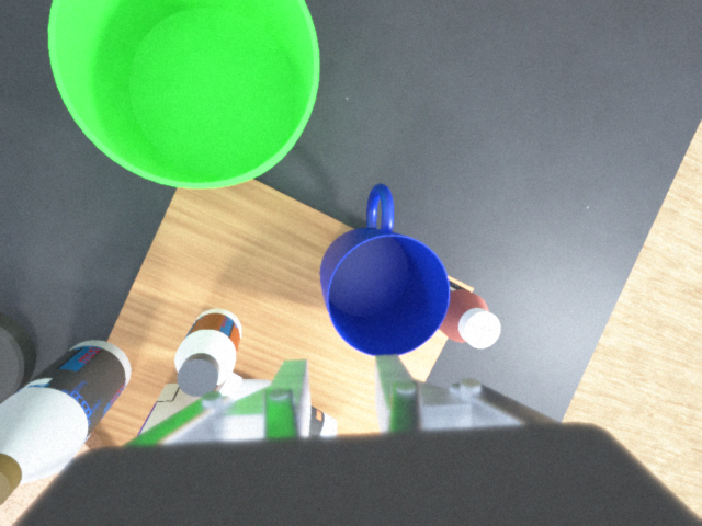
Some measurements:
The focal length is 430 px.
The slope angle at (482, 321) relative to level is 0 degrees.
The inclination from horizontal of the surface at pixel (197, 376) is 0 degrees.
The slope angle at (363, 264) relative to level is 0 degrees.
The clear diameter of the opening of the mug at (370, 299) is 98 mm.
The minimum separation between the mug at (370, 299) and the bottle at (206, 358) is 85 mm.
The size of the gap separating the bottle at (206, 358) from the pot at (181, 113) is 117 mm.
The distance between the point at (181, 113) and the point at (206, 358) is 217 mm.
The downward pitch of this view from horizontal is 76 degrees.
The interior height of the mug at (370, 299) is 98 mm.
